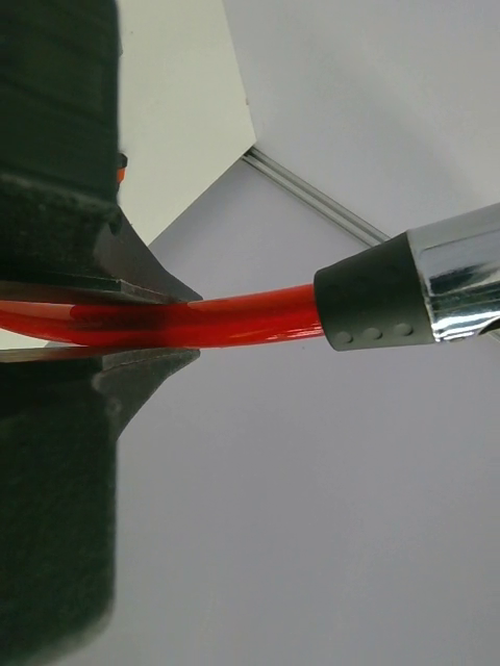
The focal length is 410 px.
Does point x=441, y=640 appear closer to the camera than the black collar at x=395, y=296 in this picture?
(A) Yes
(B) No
B
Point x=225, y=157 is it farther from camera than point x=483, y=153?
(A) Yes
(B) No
A
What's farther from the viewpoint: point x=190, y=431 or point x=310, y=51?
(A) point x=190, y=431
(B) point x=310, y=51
A
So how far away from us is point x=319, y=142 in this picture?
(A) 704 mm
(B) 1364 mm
A
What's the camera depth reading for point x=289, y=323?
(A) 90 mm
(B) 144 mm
A
